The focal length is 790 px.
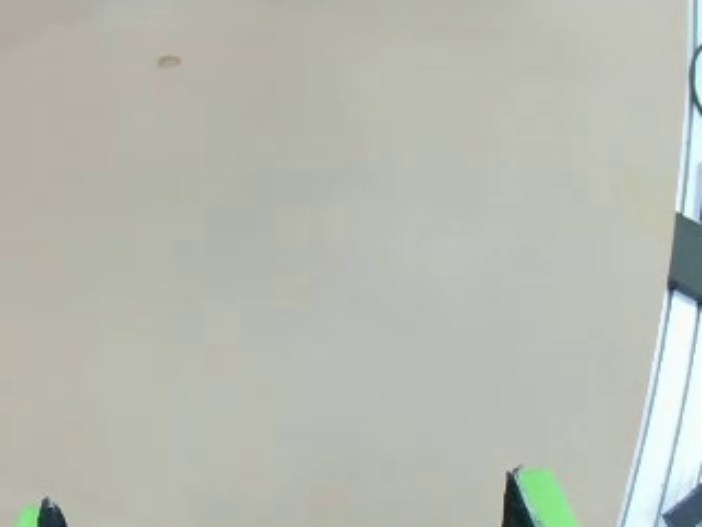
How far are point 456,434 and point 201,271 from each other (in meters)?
0.184

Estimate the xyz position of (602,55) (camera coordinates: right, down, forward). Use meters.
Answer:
(0.184, -0.148, 0.537)

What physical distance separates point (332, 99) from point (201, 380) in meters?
0.202

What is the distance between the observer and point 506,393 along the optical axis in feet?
1.538

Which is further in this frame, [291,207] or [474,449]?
[291,207]

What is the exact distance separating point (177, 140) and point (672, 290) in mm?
428

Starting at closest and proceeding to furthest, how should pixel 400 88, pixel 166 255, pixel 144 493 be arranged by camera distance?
pixel 144 493
pixel 166 255
pixel 400 88

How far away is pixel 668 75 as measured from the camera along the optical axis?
0.537 m

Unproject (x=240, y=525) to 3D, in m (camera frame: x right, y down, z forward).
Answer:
(-0.062, 0.153, 0.439)

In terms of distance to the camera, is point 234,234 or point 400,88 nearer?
point 234,234

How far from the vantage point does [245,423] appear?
456 millimetres

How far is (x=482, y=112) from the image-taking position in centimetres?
51.9

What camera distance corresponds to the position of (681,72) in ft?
1.765

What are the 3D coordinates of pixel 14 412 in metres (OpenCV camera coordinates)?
(-0.206, 0.092, 0.448)

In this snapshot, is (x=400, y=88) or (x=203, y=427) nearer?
(x=203, y=427)

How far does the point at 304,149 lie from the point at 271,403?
16.4cm

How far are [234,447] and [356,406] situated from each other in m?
0.076

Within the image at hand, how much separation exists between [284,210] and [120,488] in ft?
0.653

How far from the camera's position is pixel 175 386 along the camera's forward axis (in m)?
0.459

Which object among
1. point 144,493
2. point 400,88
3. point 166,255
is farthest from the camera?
point 400,88

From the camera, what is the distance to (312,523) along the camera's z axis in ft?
1.449

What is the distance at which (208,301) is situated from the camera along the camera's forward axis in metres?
0.475

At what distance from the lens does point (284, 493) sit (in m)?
0.446
